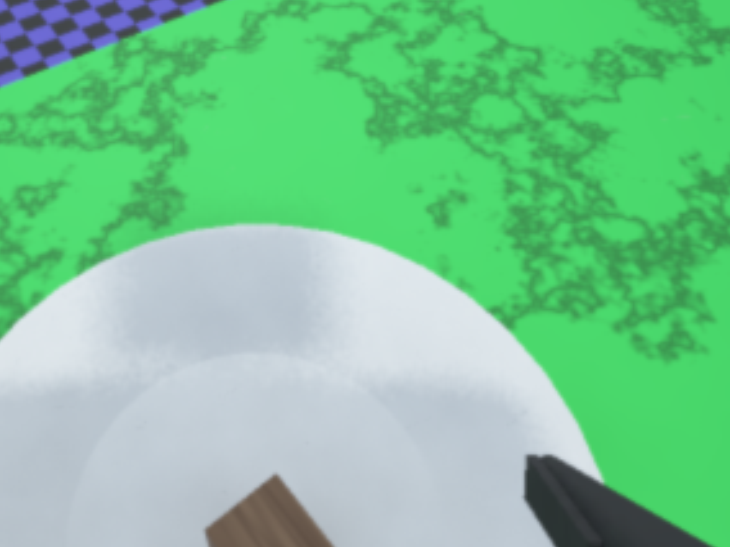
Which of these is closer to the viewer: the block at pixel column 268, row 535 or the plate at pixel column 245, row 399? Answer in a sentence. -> Of the block at pixel column 268, row 535 and the plate at pixel column 245, row 399, the lower depth value goes to the block.
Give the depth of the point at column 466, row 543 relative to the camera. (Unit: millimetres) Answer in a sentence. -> Looking through the camera, the point at column 466, row 543 is about 266 mm away.
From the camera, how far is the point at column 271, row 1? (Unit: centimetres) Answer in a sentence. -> The point at column 271, row 1 lies at roughly 43.1 cm from the camera.
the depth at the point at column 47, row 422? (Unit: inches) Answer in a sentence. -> In this image, the depth of the point at column 47, row 422 is roughly 10.4 in.
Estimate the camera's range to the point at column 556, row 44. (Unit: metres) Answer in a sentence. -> The range from the camera to the point at column 556, row 44 is 0.424 m.
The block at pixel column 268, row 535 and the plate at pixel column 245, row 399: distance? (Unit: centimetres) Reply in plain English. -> Straight-line distance, the block at pixel column 268, row 535 to the plate at pixel column 245, row 399: 6.2 cm.
